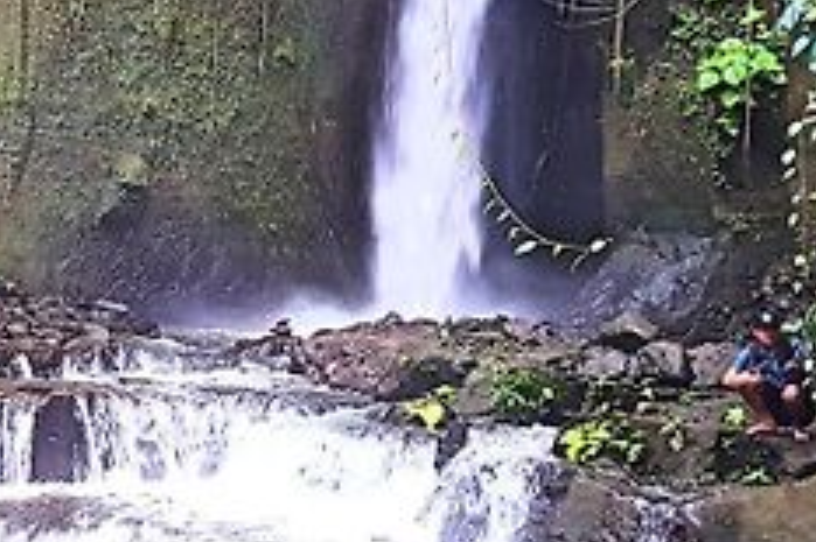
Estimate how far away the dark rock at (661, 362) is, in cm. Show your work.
Opposite edges: (640, 362), (689, 362)
Real span ≈ 23.4 cm
Span in the image = 689 - 640 = 49 px
Focal length ≈ 1920 px
Distance = focal length × real span / span in the image = 1920 × 23.4 / 49 = 916.9 cm
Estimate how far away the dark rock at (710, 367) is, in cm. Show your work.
Opposite edges: (687, 353), (737, 353)
Real span ≈ 24.9 cm
Span in the image = 737 - 687 = 50 px
Distance = focal length × real span / span in the image = 1920 × 24.9 / 50 = 956.2 cm
